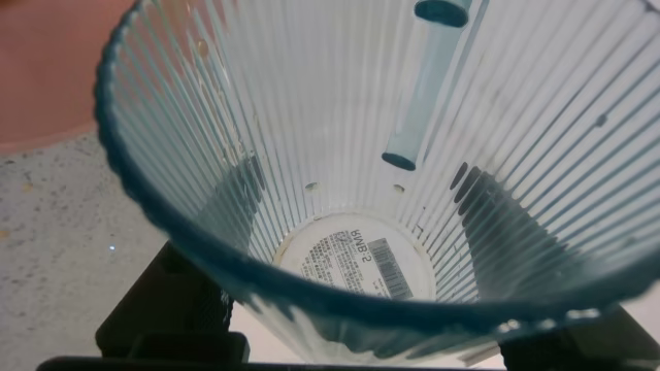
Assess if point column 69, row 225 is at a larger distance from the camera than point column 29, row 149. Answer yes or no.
Yes

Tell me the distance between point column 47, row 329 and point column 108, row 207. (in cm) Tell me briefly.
Estimated: 8.9 cm.

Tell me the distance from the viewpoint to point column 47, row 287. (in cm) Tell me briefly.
Maybe 20.5 cm.

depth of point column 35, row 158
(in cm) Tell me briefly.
16.0 cm or so.

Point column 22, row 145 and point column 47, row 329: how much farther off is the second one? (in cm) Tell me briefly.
My estimate is 6.8 cm.

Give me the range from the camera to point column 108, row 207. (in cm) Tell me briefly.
The depth is 22.8 cm.

